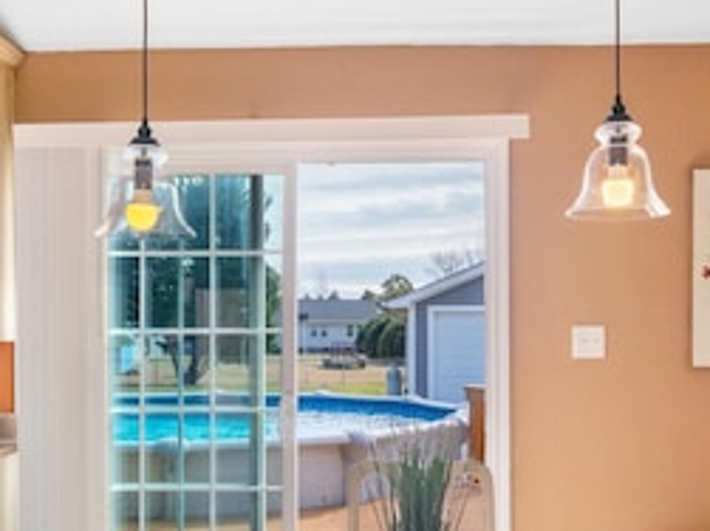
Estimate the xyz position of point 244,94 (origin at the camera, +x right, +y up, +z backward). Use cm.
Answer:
(-40, 62, -362)

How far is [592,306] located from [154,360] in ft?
5.39

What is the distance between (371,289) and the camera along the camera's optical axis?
849 cm

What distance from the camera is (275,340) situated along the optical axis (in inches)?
139

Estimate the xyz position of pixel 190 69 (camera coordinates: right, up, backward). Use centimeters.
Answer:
(-60, 72, -364)

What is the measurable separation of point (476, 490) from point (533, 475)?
0.93 m

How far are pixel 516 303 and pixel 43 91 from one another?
6.34 feet

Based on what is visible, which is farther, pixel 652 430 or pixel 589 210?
pixel 652 430

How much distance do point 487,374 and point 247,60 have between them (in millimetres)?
1463

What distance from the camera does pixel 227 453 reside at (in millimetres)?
3541

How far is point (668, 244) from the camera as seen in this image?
3464mm

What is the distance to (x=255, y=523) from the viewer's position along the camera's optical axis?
3.52 m

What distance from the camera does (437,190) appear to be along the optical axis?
757 centimetres

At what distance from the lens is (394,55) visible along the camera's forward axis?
11.8 ft

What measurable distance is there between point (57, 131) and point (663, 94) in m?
2.22

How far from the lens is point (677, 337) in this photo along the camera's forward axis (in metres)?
3.44

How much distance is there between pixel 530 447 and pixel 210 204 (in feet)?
4.91

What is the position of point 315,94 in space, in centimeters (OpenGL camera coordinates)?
(-14, 62, -361)

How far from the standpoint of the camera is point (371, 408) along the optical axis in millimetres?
9322

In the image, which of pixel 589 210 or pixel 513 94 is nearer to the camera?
pixel 589 210
